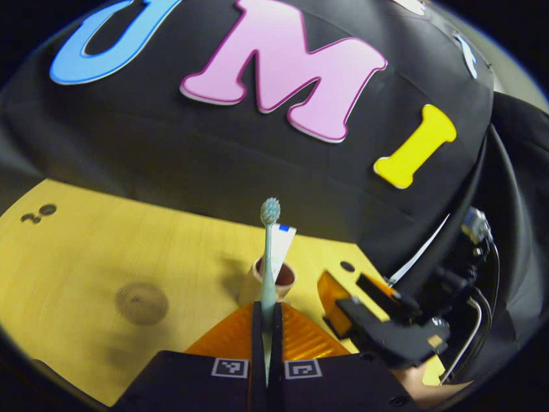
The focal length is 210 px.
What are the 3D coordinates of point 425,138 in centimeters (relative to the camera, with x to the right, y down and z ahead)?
(44.0, -22.9, 45.7)

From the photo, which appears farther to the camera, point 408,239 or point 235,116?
point 408,239

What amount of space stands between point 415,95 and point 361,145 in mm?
243

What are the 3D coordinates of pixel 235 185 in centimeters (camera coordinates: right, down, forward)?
(-9.5, -5.5, 49.1)

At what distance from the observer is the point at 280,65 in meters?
0.312

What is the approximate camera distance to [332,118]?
1.337ft

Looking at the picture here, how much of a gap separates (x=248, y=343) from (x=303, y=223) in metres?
0.526

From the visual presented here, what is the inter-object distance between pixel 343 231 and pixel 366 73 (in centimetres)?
52.7

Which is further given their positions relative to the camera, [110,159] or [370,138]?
[370,138]

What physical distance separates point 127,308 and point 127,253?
139mm

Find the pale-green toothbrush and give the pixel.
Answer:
[268, 262]

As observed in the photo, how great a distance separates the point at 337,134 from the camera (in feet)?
1.425

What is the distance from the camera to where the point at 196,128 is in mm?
374

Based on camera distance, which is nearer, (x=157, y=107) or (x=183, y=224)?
(x=157, y=107)

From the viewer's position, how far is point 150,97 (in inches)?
11.69

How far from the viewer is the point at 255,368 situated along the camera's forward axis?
0.057m

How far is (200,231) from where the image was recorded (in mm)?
495

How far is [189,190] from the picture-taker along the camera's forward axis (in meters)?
0.478
